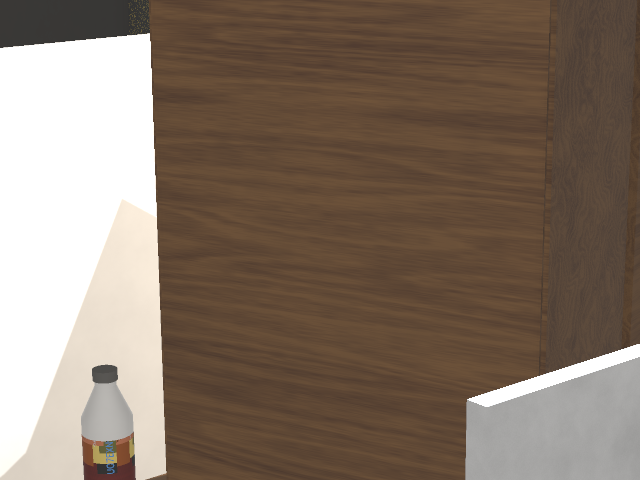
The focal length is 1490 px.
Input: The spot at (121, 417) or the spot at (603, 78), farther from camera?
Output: spot at (121, 417)
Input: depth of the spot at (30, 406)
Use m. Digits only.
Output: 2.03
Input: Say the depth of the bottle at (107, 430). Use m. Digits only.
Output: 1.75
